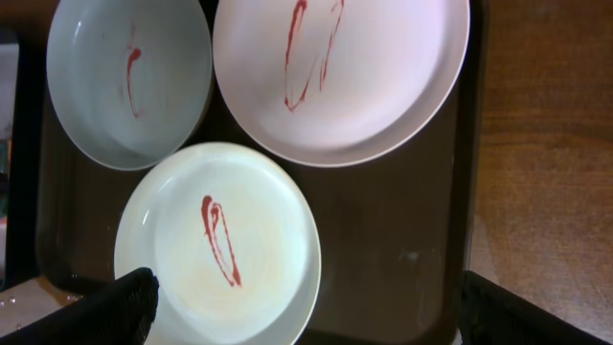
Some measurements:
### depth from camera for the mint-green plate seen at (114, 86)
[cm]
Roughly 30.9 cm.

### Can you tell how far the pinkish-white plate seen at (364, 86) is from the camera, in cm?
Roughly 24.3 cm from the viewpoint.

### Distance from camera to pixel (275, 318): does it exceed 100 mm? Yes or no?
Yes

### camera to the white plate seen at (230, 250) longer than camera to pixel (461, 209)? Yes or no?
Yes

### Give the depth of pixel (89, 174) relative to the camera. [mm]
It's 323 mm away.

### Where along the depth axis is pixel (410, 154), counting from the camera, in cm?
Somewhere near 23.7 cm.

